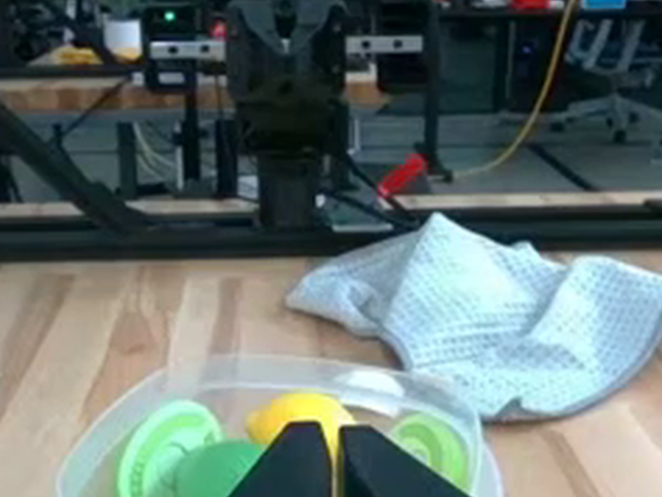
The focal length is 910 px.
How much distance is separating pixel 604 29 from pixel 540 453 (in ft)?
13.719

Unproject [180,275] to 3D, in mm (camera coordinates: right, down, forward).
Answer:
(-122, 22, 727)

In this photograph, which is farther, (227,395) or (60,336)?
(60,336)

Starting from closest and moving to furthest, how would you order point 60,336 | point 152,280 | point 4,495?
point 4,495 < point 60,336 < point 152,280

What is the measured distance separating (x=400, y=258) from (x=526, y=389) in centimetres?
16.4

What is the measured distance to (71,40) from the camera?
218.2 centimetres

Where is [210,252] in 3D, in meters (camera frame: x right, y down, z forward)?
(-0.102, 0.004, 0.765)

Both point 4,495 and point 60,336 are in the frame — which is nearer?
point 4,495

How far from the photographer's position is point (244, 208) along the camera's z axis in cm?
85.3

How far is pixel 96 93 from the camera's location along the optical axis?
1.736m

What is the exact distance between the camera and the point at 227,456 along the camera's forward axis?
36.8 centimetres

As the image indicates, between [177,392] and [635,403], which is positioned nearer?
[177,392]

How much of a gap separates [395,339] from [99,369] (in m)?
0.187

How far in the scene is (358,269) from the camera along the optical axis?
67.6 centimetres

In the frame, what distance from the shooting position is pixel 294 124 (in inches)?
29.08

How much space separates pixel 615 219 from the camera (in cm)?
82.3

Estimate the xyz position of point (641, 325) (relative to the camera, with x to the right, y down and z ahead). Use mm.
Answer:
(193, 49, 585)

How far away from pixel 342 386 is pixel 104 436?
0.124m

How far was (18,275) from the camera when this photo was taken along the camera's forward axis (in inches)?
28.50

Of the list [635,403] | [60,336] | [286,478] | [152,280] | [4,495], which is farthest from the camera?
[152,280]

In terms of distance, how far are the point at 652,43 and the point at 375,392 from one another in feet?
16.511

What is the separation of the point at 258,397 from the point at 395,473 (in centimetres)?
36.6

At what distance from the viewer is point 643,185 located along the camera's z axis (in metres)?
4.158
